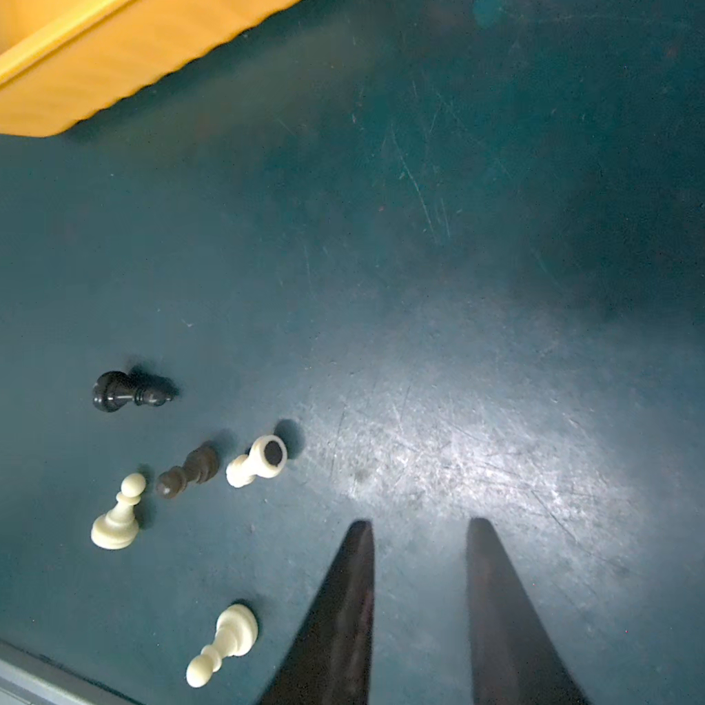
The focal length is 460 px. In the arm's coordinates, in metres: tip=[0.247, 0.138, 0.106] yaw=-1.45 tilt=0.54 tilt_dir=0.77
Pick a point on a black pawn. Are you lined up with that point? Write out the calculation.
Black pawn: pixel (127, 391)
Spot straight below the gripper: (492, 410)
Offset right in the image ≈ -0.186 m
Offset up in the image ≈ -0.007 m (measured in the arm's xy plane; from this camera angle, the point appears above the landing spot)
Image right, in the arm's axes = (cos(yaw), sin(yaw)) = (cos(-1.45), sin(-1.45)) = (0.121, -0.993)
Image up, in the arm's axes = (-sin(yaw), cos(yaw)) = (0.993, 0.121)
Move = offset right * image right + offset up * image up = -0.186 * (0.121, -0.993) + (-0.007) * (0.993, 0.121) = (-0.029, 0.184) m
New position = tip + move = (0.247, 0.138) + (-0.029, 0.184) = (0.218, 0.322) m
Distance to move = sqrt((-0.029)^2 + 0.184^2) = 0.186 m
Lined up (within 0.02 m)? 0.186 >= 0.02, so no
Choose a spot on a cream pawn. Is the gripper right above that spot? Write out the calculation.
Cream pawn: pixel (117, 514)
Spot straight below the gripper: (492, 410)
Offset right in the image ≈ -0.196 m
Offset up in the image ≈ -0.070 m
Image right, in the arm's axes = (cos(yaw), sin(yaw)) = (cos(-1.45), sin(-1.45)) = (0.121, -0.993)
Image up, in the arm's axes = (-sin(yaw), cos(yaw)) = (0.993, 0.121)
Move = offset right * image right + offset up * image up = -0.196 * (0.121, -0.993) + (-0.070) * (0.993, 0.121) = (-0.093, 0.186) m
New position = tip + move = (0.247, 0.138) + (-0.093, 0.186) = (0.154, 0.324) m
Distance to move = sqrt((-0.093)^2 + 0.186^2) = 0.208 m
Lined up (within 0.02 m)? 0.208 >= 0.02, so no
